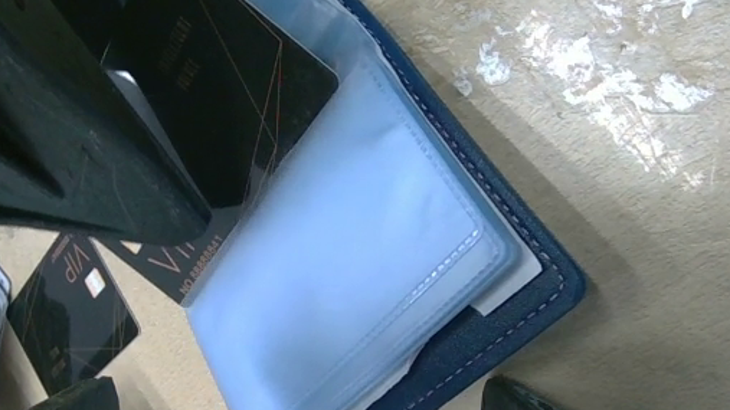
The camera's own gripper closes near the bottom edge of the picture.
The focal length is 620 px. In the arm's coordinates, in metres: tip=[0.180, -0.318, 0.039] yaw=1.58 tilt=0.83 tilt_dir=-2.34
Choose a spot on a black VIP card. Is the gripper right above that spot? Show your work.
Black VIP card: at (238, 89)
Spot straight below the gripper: (321, 381)
Gap right in the image ≈ -0.026 m
Gap up in the image ≈ 0.069 m
Image right, in the arm's axes = (cos(yaw), sin(yaw)) = (cos(1.58), sin(1.58)) = (-0.009, 1.000)
Image up, in the arm's axes = (-sin(yaw), cos(yaw)) = (-1.000, -0.009)
Move = gap right · image right + gap up · image up = -0.026 · (-0.009, 1.000) + 0.069 · (-1.000, -0.009) = (-0.069, -0.027) m
New position = tip + move = (0.180, -0.318) + (-0.069, -0.027) = (0.111, -0.345) m
Distance to move = √((-0.069)² + (-0.027)²) = 0.074 m
Lined up (within 0.02 m)? 0.074 ≥ 0.02, so no
